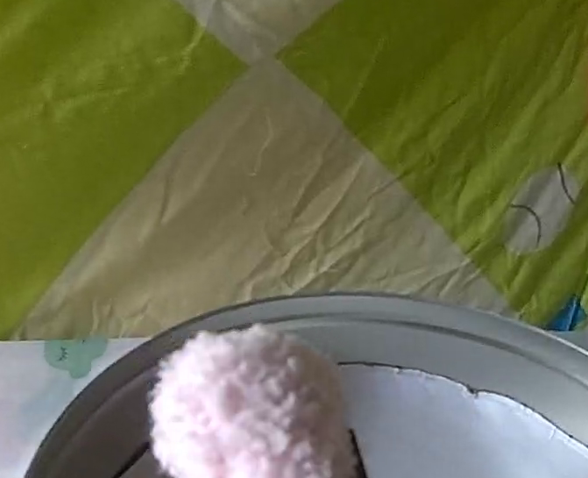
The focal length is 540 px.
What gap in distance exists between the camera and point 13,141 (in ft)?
0.80

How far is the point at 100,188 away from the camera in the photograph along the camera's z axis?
10.92 inches

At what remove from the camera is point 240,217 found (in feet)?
1.04

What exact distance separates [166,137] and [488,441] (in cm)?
23.3

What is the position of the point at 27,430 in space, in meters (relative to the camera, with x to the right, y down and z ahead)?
(-0.136, 0.094, 0.235)

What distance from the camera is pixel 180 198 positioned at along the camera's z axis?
0.30 meters

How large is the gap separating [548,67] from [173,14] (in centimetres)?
24.0

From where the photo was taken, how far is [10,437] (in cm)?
22.9

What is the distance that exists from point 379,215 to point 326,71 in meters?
0.10

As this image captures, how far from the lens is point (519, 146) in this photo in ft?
1.10

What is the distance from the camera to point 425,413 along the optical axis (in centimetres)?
26.8

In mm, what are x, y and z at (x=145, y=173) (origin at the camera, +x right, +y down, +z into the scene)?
(-80, -37, 282)

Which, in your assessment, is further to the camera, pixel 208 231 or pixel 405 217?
pixel 405 217

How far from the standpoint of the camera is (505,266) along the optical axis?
36.7 cm

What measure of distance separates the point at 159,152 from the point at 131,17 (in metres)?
0.07

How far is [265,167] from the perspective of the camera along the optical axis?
0.999 feet

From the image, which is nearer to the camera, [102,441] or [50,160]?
[102,441]

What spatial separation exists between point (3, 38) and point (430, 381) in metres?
0.29

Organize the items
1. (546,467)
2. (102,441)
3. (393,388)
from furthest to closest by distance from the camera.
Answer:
(393,388) → (546,467) → (102,441)

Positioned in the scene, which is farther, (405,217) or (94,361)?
(405,217)

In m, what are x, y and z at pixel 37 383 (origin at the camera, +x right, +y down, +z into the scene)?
(-0.145, 0.078, 0.268)

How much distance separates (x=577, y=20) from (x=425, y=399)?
10.68 inches

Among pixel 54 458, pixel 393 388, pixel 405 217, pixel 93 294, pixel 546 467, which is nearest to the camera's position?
pixel 54 458
